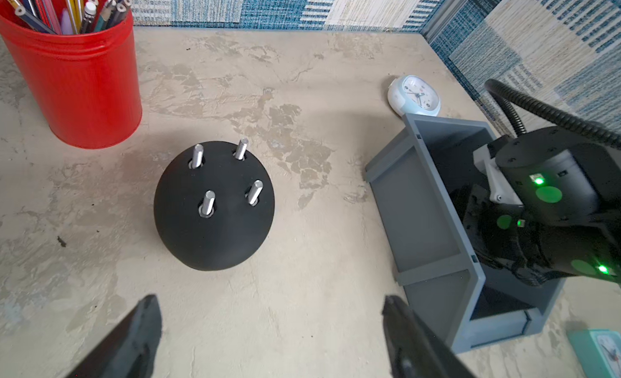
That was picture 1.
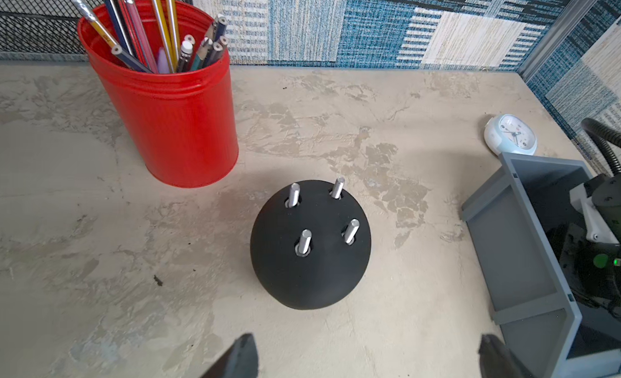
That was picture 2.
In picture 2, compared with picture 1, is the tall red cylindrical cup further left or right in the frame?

right

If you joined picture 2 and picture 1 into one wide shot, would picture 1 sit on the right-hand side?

yes

